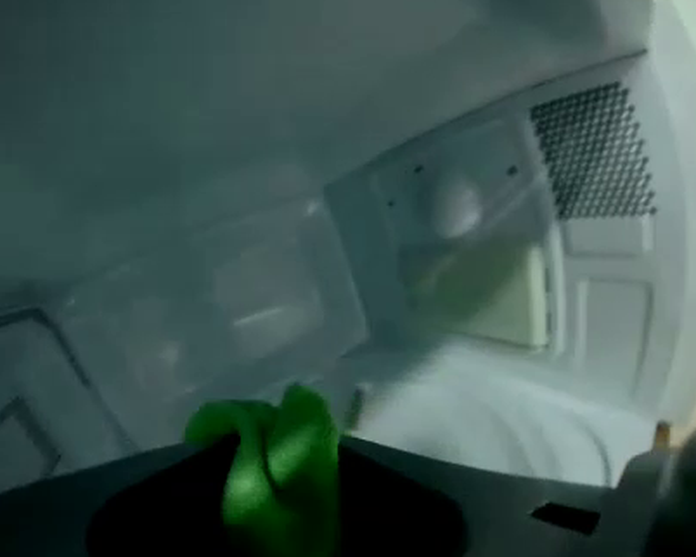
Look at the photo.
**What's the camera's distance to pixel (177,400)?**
about 18.7 centimetres

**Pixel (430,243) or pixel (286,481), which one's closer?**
pixel (286,481)

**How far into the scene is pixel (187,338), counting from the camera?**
about 19.7 centimetres

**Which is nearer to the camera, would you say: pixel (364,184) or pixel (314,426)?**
pixel (314,426)

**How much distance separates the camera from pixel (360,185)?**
about 23.1 centimetres

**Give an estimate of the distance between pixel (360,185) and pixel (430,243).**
about 7.8 centimetres

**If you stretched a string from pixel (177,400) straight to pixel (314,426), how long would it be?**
about 18.2 centimetres

